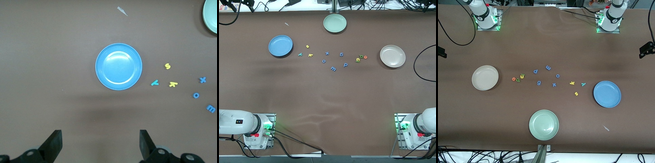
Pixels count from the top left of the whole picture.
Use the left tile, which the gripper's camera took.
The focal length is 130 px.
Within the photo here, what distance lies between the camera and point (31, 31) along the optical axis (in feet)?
1.84

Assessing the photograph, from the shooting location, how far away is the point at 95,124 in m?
0.61

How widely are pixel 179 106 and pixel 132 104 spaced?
0.22m

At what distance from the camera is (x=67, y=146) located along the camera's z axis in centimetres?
63.2

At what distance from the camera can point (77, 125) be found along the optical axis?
61.7cm

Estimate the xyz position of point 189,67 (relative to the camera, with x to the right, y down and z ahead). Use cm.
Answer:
(35.6, -6.8, 58.0)

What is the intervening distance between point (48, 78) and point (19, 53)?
0.17 m

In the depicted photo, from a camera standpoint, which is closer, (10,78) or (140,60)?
(140,60)

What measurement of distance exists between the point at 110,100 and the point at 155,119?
23.1cm

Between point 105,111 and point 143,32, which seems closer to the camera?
point 143,32

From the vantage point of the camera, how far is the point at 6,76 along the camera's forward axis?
589mm

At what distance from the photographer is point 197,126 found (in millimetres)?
615

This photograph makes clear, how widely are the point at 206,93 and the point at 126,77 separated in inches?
14.91

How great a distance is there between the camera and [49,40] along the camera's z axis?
567mm

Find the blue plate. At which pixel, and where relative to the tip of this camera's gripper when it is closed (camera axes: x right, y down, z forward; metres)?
(118, 66), offset (0.051, -0.134, 0.409)

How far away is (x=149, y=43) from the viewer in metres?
0.57

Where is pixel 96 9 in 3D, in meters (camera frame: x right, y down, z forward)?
(-0.055, -0.311, 0.549)

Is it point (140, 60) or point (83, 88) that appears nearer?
point (140, 60)
